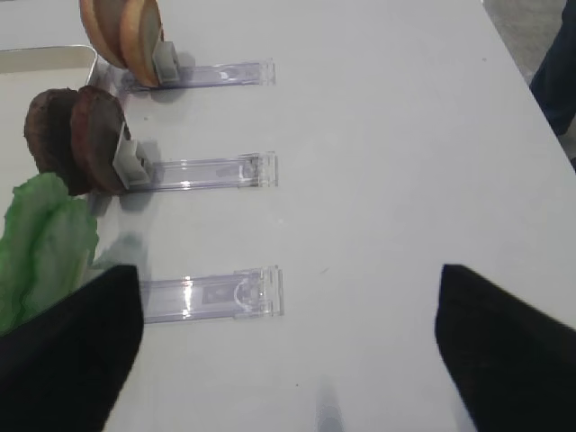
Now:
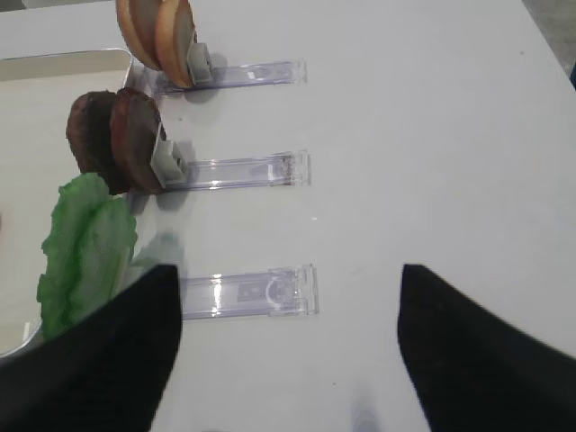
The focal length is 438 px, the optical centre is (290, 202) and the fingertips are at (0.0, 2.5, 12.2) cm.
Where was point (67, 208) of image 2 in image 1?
[22, 210]
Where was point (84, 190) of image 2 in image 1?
[40, 191]
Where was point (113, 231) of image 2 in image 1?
[72, 233]
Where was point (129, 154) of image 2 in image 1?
[90, 154]
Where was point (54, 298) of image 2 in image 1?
[7, 301]
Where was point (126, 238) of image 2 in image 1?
[86, 240]
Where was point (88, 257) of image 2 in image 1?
[44, 261]
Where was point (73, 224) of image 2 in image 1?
[28, 226]
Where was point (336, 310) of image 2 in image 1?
[301, 312]
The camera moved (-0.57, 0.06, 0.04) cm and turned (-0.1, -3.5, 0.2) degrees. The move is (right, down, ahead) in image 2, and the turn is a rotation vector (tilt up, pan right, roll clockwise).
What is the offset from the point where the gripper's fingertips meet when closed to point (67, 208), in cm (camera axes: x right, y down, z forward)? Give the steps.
Same point in image 1: (22, 210)
Lens distortion: small
With the camera's turn undone = (22, 210) rotated by (0.1, 3.5, -0.2) degrees = (58, 210)
Shift in x = 58 − 67 = -9 px, too small to triangulate
Depth by eye ≈ 25.8 cm
Right of the camera = (x − centre x) × depth ÷ focal length = (67 − 290) × 25.8 ÷ 438 = -13.1 cm
Down from the camera = (y − centre y) × depth ÷ focal length = (208 − 202) × 25.8 ÷ 438 = 0.4 cm
Offset = (right, down, depth) − fingertips = (-13.1, 0.4, 25.8) − (0.0, 2.5, 12.2) = (-13.1, -2.1, 13.6) cm
Between the fingers? no
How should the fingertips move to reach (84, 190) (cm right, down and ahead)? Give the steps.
Same point in image 1: (40, 191)
Lens distortion: small, but there's too little parallax to triangulate reliably
Depth by eye ≈ 27.9 cm
Right of the camera = (x − centre x) × depth ÷ focal length = (84 − 290) × 27.9 ÷ 438 = -13.1 cm
Down from the camera = (y − centre y) × depth ÷ focal length = (190 − 202) × 27.9 ÷ 438 = -0.8 cm
Offset = (right, down, depth) − fingertips = (-13.1, -0.8, 27.9) − (0.0, 2.5, 12.2) = (-13.1, -3.3, 15.7) cm
Between the fingers? no
